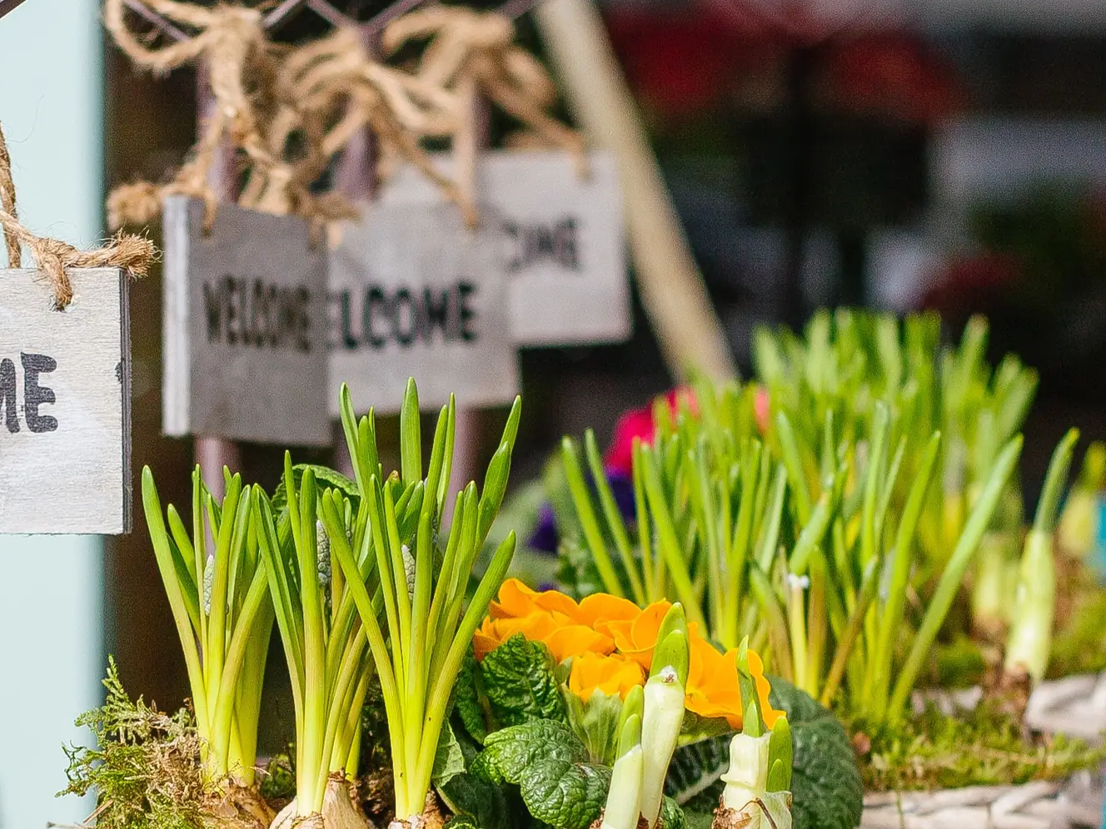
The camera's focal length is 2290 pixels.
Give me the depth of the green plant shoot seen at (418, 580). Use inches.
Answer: 25.3 in
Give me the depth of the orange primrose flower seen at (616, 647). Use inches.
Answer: 28.0 in
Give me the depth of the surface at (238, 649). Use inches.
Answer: 26.1 in
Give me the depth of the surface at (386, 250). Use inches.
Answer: 37.7 in
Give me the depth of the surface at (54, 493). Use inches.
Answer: 25.6 in
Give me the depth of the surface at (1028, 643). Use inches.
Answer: 35.8 in
